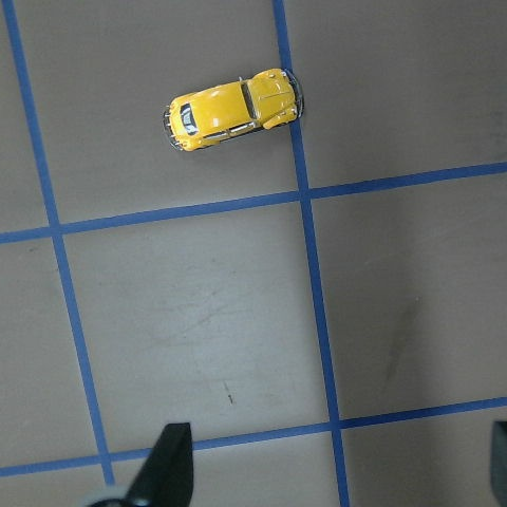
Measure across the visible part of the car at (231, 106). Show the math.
True size ≈ 4.5 cm
Endpoints: (225, 83), (240, 135)
Size in the image = √((240 - 225)² + (135 - 83)²) = 54 px
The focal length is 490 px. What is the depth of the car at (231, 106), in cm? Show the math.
Depth = focal length × true size / size in the image = 490 × 4.5 / 54 = 40.8 cm
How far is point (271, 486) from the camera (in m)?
0.52
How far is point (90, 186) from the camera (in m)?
0.47
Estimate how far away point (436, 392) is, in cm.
50.8
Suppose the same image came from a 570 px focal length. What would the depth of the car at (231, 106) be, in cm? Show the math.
Depth = focal length × true size / size in the image = 570 × 4.5 / 54 = 47.5 cm
